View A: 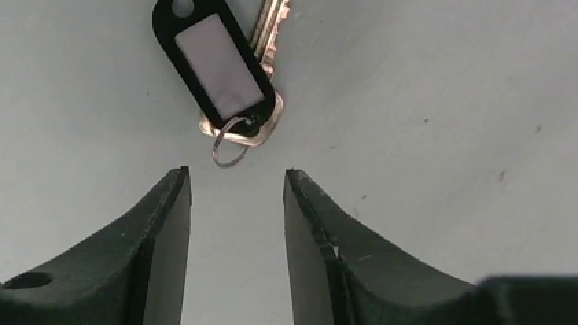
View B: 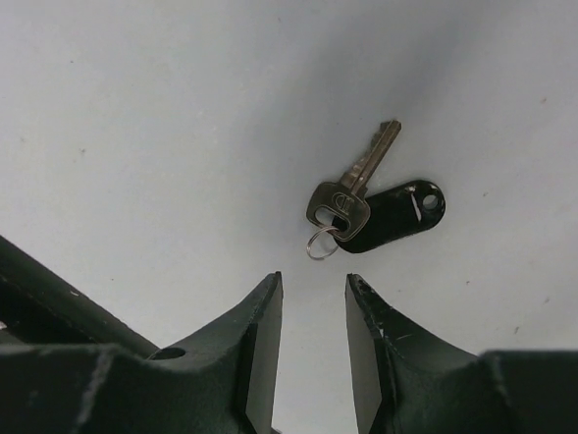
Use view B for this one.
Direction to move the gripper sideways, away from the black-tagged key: left.
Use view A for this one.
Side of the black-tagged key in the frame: left.
